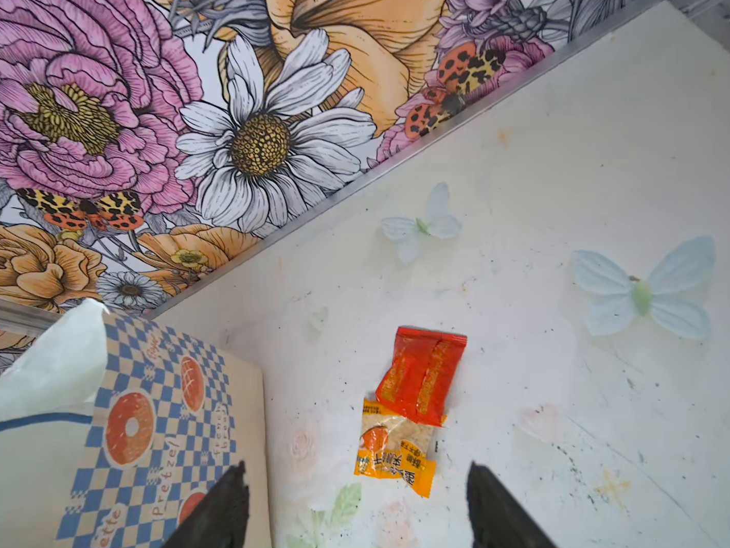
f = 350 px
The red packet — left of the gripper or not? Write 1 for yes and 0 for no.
0
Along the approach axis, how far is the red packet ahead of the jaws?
Something like 215 mm.
